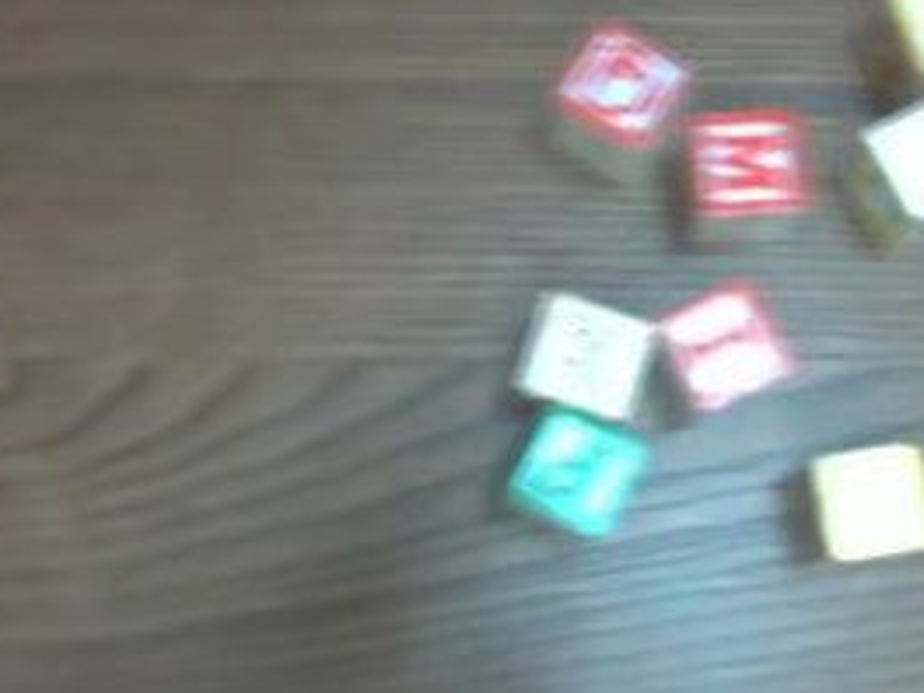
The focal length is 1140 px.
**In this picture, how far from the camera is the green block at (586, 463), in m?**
Around 0.316m

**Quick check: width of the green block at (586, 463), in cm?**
Around 3.2cm

